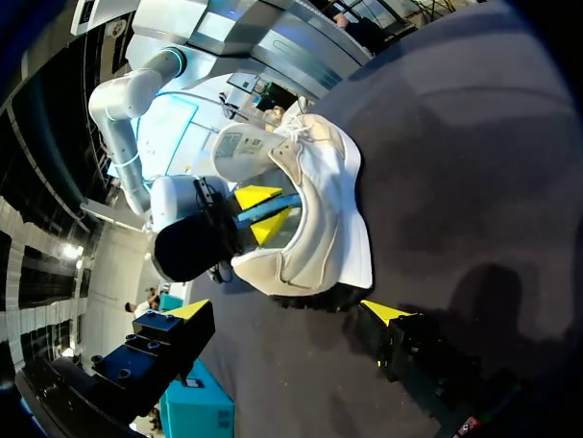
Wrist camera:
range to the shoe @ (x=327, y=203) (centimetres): 17.7
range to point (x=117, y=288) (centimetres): 431.7
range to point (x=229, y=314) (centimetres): 41.6
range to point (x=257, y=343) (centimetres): 28.8
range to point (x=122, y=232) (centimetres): 480.4
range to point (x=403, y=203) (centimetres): 17.7
